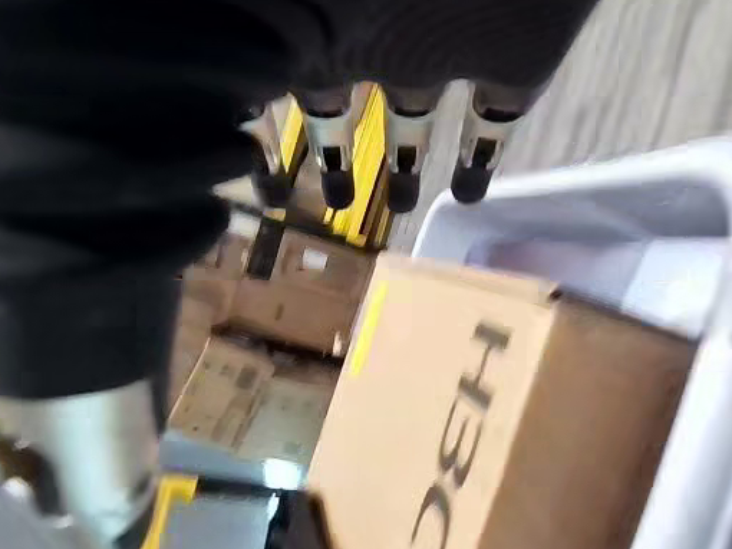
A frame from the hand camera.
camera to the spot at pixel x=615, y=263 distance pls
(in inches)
15
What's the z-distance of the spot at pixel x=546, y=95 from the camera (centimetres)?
122
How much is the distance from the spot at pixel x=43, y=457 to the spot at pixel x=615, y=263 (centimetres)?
40
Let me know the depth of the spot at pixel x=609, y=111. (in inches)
40
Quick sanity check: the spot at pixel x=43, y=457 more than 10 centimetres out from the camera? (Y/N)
N
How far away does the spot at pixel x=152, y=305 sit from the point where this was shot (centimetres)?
7
